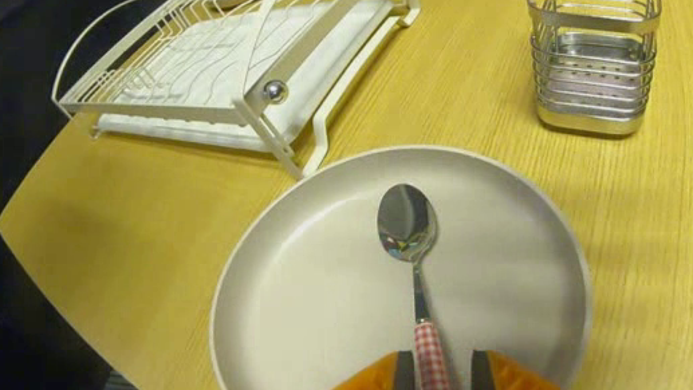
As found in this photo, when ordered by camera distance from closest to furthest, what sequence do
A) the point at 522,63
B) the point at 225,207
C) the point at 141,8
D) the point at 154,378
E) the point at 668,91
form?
the point at 668,91, the point at 154,378, the point at 522,63, the point at 225,207, the point at 141,8

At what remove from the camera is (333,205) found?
0.883 ft

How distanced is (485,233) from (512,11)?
0.267 meters

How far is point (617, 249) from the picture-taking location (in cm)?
18.3

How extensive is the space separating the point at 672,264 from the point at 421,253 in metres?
0.128

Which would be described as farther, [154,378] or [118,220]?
[118,220]

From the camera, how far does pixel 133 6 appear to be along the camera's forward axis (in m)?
0.981

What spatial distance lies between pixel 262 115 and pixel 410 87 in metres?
0.124

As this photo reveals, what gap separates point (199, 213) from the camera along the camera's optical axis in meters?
0.340

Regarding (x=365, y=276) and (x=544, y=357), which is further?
(x=365, y=276)

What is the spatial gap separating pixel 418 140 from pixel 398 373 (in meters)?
0.197

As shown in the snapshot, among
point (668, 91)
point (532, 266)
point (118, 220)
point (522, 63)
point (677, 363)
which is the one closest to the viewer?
point (677, 363)

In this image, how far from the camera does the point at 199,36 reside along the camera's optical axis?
578 mm

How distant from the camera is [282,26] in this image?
1.553 feet

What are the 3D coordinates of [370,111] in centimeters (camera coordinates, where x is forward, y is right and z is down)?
(33.0, 1.7, -7.3)

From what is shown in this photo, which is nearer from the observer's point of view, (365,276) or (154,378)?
(365,276)

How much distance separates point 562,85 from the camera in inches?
8.67

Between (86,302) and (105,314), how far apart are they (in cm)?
3.9

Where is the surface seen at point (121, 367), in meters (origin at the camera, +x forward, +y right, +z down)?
(0.275, -0.177, 0.145)

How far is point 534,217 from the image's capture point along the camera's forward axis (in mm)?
199

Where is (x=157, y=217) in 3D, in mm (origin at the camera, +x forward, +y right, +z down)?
(361, -167, 23)

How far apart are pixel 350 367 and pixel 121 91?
556 mm

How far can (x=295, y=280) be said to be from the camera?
0.247 meters
